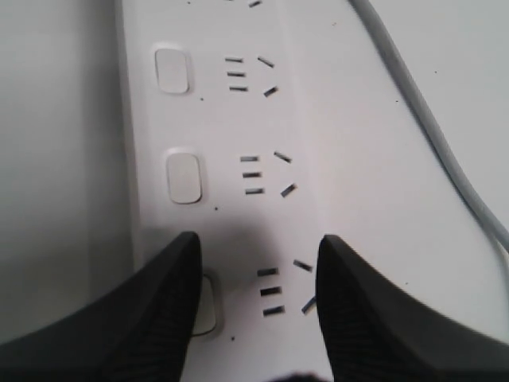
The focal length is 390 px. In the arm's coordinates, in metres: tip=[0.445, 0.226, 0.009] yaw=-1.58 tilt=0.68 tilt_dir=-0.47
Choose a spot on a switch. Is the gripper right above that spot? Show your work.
Switch: pixel (208, 305)
Where the gripper would land: (249, 283)
Offset right in the picture ≈ -0.013 m
Offset up in the picture ≈ -0.007 m
Picture right, in the arm's axes = (cos(yaw), sin(yaw)) = (cos(-1.58), sin(-1.58)) = (-0.009, -1.000)
Picture up, in the arm's axes = (-sin(yaw), cos(yaw)) = (1.000, -0.009)
Move = offset right * picture right + offset up * picture up = -0.013 * (-0.009, -1.000) + (-0.007) * (1.000, -0.009) = (-0.007, 0.013) m
Goal = tip + move = (0.445, 0.226) + (-0.007, 0.013) = (0.438, 0.239) m
Distance to move = sqrt((-0.007)^2 + 0.013^2) = 0.015 m
Lined up (within 0.02 m)? 0.015 < 0.02, so yes
